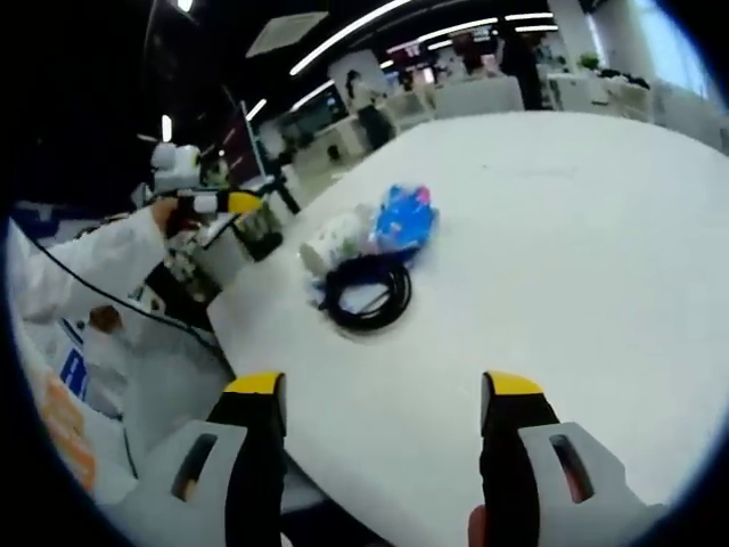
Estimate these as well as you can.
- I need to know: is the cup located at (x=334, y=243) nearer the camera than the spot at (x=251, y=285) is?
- yes
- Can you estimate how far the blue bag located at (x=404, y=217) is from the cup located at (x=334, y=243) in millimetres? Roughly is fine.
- 115 millimeters
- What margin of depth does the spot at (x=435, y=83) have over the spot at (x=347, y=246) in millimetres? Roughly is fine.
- 2529 millimeters
